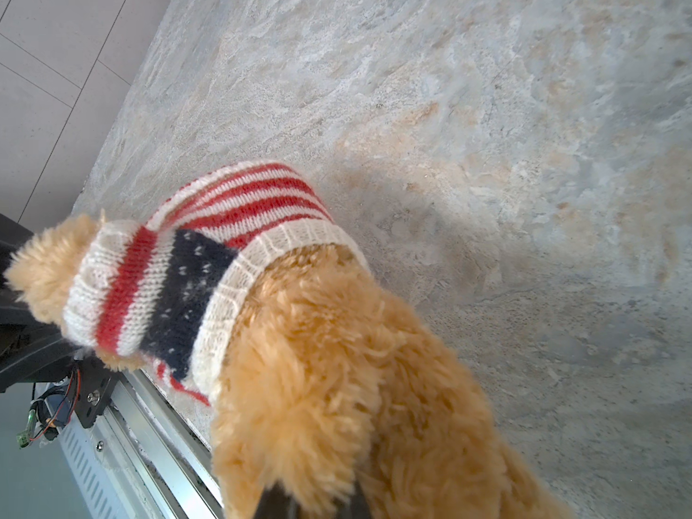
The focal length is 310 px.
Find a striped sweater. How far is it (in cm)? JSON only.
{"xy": [168, 276], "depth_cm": 11.2}
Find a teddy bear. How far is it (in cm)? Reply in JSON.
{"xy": [233, 296], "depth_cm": 10.6}
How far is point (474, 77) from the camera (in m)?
0.24
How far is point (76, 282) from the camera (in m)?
0.11
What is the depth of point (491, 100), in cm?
22.7
